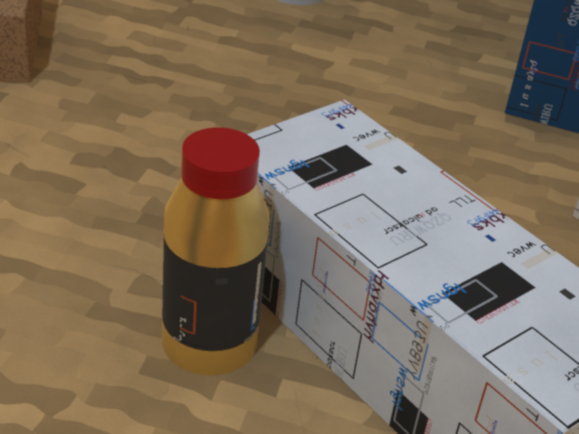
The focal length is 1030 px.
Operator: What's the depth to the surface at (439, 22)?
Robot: Approx. 28.6 inches
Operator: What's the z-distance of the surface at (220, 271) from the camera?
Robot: Approx. 16.1 inches
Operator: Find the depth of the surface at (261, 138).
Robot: Approx. 18.4 inches
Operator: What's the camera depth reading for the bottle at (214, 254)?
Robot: Approx. 15.9 inches
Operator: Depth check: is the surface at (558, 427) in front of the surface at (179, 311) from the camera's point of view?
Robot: Yes
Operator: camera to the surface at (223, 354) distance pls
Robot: Approx. 17.3 inches
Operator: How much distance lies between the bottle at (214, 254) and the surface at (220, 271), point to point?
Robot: Approx. 0.4 inches
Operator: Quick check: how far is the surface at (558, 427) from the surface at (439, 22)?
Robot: Approx. 16.9 inches
